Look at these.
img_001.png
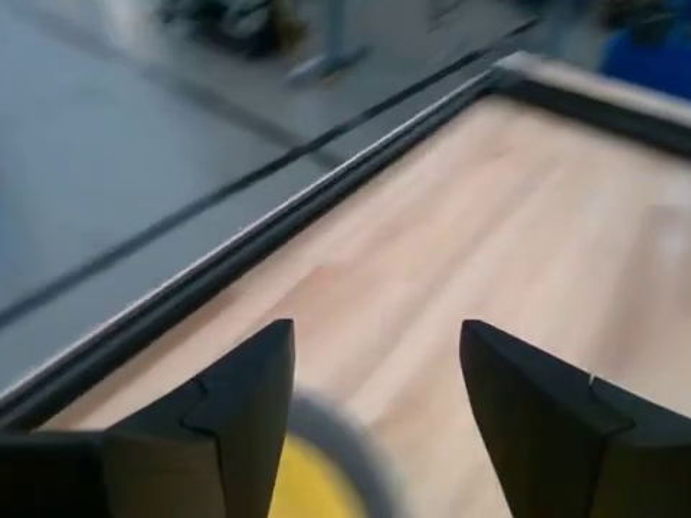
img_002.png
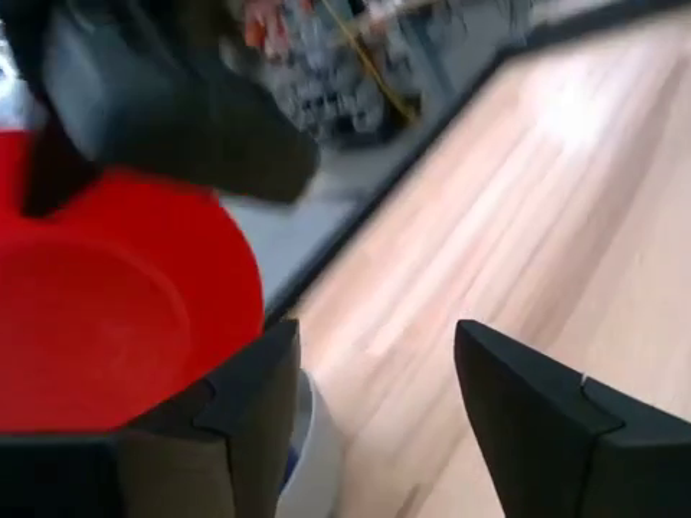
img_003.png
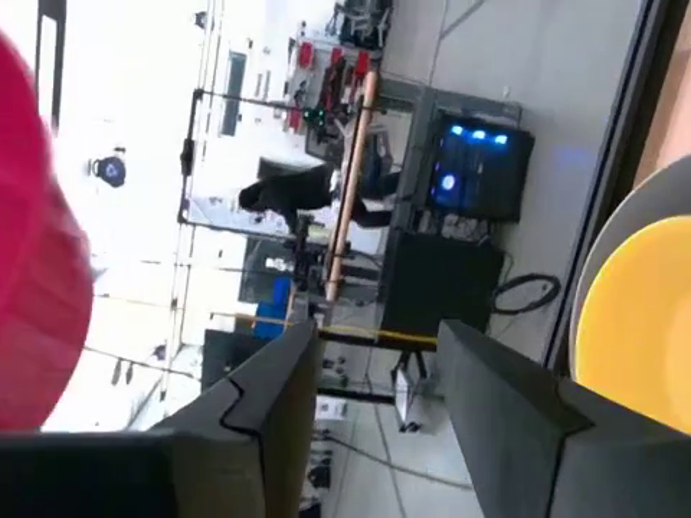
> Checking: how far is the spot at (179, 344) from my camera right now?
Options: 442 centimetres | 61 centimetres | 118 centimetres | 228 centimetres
442 centimetres
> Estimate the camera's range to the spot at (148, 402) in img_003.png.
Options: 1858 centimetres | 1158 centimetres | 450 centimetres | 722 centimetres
450 centimetres
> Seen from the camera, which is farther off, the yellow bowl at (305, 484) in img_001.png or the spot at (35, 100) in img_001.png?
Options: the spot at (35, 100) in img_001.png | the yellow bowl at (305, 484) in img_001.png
the spot at (35, 100) in img_001.png
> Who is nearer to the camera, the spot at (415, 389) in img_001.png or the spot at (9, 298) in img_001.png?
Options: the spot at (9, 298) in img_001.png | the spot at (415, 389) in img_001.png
the spot at (415, 389) in img_001.png
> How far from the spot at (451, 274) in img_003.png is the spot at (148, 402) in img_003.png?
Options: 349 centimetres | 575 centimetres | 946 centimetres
349 centimetres
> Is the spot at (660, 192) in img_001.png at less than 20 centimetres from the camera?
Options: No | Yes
No
